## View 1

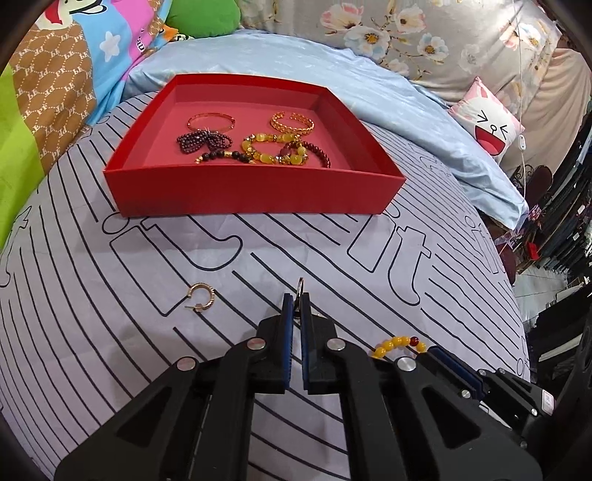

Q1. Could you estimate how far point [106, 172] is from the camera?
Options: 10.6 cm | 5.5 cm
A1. 10.6 cm

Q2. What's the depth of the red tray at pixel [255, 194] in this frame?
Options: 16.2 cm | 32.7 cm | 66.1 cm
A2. 16.2 cm

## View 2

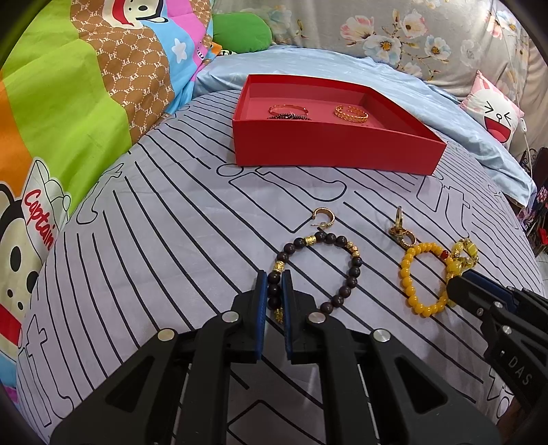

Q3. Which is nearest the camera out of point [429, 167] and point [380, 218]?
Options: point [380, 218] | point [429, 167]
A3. point [380, 218]

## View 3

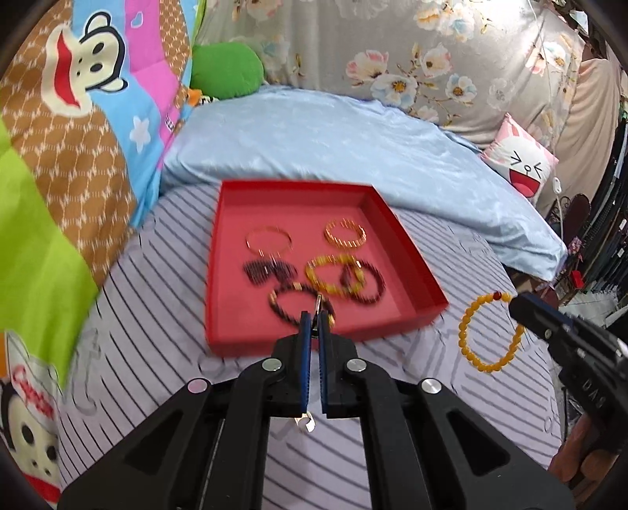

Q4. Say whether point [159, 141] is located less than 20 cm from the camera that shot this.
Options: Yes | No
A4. No

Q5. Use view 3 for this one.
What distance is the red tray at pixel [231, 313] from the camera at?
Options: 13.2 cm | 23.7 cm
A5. 23.7 cm

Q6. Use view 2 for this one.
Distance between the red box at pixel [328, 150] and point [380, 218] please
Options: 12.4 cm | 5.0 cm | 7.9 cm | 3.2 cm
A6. 7.9 cm

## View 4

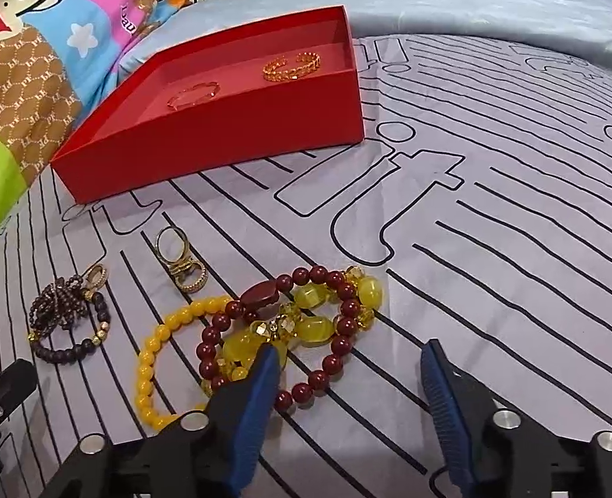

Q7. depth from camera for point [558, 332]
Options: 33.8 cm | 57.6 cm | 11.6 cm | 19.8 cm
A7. 11.6 cm

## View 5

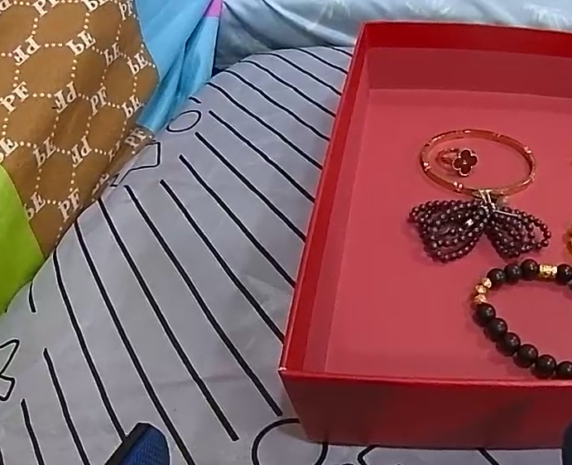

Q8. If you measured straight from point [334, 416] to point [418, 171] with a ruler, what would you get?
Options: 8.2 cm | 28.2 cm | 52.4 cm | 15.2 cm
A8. 15.2 cm

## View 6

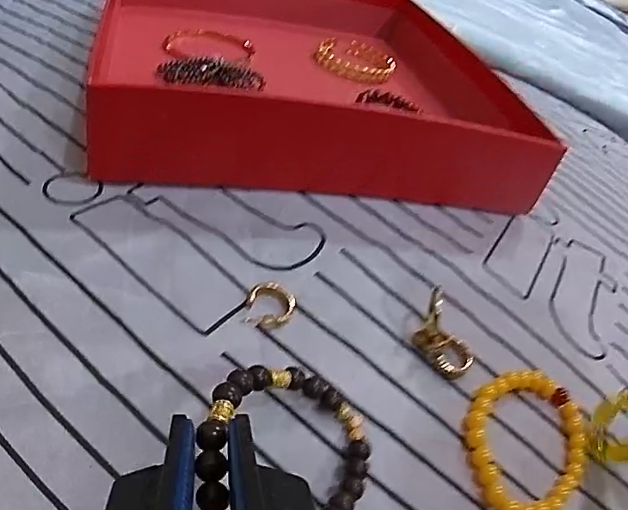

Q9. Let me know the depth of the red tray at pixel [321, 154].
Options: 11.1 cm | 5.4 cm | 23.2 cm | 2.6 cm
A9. 23.2 cm

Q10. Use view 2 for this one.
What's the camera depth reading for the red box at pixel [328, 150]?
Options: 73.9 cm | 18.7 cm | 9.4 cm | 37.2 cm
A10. 18.7 cm

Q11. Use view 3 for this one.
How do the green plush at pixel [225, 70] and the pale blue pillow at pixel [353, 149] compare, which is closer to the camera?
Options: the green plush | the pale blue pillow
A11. the pale blue pillow

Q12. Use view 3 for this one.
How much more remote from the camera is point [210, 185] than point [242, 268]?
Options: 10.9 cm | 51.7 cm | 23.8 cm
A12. 10.9 cm

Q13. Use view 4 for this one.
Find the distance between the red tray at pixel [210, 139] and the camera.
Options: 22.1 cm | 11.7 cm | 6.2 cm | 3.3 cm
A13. 22.1 cm

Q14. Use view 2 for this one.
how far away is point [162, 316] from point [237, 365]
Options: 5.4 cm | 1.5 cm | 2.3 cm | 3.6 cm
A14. 5.4 cm

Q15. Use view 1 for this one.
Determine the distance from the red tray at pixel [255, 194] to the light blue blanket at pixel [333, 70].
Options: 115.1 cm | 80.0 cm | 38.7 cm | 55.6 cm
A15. 55.6 cm

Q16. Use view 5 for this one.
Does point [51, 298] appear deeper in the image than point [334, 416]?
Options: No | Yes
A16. Yes

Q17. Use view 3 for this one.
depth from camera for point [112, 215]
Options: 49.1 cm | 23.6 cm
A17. 23.6 cm

